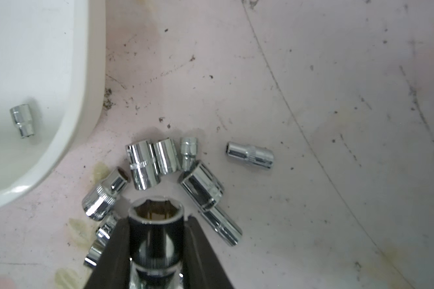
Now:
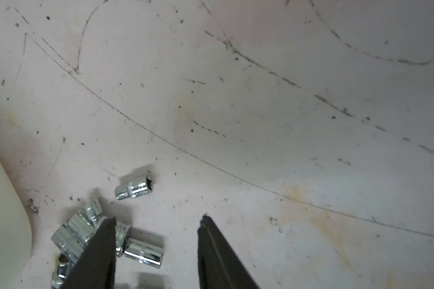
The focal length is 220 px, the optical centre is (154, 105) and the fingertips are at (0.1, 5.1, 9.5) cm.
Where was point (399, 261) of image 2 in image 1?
out of view
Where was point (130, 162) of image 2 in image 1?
[252, 128]
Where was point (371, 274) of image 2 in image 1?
out of view
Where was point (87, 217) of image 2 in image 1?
[180, 150]
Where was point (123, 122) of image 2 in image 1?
[269, 86]
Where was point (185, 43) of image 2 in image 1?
[376, 63]
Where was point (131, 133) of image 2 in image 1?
[272, 103]
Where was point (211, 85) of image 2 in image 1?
[376, 115]
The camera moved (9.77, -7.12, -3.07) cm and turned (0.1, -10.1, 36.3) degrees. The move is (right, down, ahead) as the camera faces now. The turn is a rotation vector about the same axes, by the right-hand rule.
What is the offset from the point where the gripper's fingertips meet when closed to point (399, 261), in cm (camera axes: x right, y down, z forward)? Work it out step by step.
Match in image 1: out of view, so can't triangulate
Estimated depth ≈ 11.8 cm
Right of the camera ≈ 13.2 cm
Down from the camera ≈ 7.9 cm
From the fingertips = (right, down, depth) - fingertips = (13.2, 7.9, 11.8) - (0.1, 5.1, 9.5) = (13.1, 2.8, 2.3) cm
Between the fingers? no
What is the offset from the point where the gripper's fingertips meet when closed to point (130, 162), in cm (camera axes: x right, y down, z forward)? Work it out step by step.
Match in image 1: (252, 128)
Lens distortion: small
Without the rotation = (252, 128) rotated by (-0.1, 10.1, -36.3) degrees = (294, 49)
Parallax in x = 294 - 130 = 164 px
Pixels from centre = 294 - 154 = 140 px
Depth = (focal length * move right - pixels from centre * move ahead) / parallax = (220 * 9.77 - 140 * (-3.07)) / 164 = (2149.4 - (-429.8)) / 164 = 2579.2 / 164 = 15.7 cm
Right of the camera ≈ -1.7 cm
Down from the camera ≈ 3.8 cm
From the fingertips = (right, down, depth) - fingertips = (-1.7, 3.8, 15.7) - (0.1, 5.1, 9.5) = (-1.8, -1.3, 6.2) cm
Between the fingers? no
